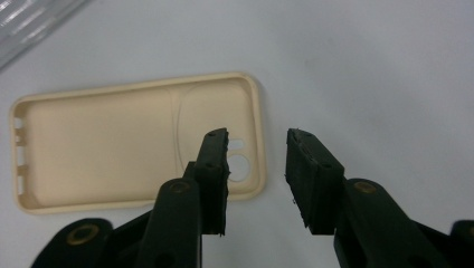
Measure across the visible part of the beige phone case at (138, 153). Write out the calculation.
Actual size: about 8.3 cm
Opposite edges: (133, 84), (142, 205)
Apparent size = sqrt((142 - 133)^2 + (205 - 84)^2) = 121 px
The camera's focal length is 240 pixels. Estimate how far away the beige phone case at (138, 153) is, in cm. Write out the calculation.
Depth = focal length * actual size / apparent size = 240 * 8.3 / 121 = 16.5 cm
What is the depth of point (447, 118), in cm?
15.3
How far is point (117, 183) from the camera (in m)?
0.167
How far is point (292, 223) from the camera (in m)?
0.158
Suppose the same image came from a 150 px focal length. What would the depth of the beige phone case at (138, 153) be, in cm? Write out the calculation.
Depth = focal length * actual size / apparent size = 150 * 8.3 / 121 = 10.3 cm
